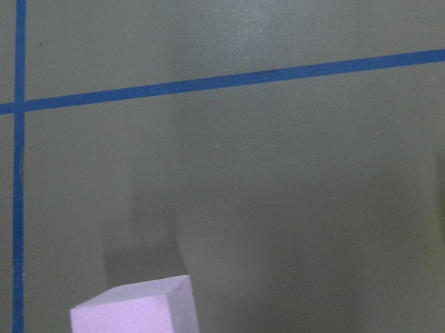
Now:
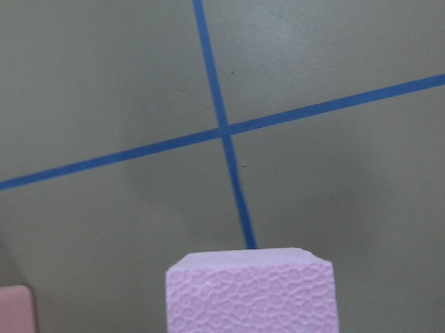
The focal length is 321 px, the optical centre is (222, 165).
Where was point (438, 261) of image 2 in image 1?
[203, 284]
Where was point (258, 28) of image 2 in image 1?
out of view
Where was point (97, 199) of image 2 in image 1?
out of view
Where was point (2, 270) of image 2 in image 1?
out of view
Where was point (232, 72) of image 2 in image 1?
[41, 43]
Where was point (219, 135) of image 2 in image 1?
[13, 110]
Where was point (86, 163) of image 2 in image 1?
out of view
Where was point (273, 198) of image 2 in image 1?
[52, 187]
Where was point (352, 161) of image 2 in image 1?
[140, 160]
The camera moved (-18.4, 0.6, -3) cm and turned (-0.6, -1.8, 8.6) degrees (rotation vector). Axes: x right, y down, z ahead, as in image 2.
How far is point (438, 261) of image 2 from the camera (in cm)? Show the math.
In image 1: (203, 284)
Lens distortion: small
With the camera's turn undone = (203, 284) rotated by (0.6, 1.8, -8.6) degrees = (231, 281)
Parallax in x = 231 - 438 = -207 px
Pixels from centre = 231 - 222 = 9 px
Depth = (focal length * move right - pixels from centre * move ahead) / parallax = (321 * (-18.4) - 9 * (-3)) / (-207) = (-5906.4 - (-27)) / (-207) = -5879.4 / (-207) = 28.4 cm
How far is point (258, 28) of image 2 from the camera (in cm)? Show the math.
In image 1: out of view, so can't triangulate
Depth by eye ≈ 33.1 cm
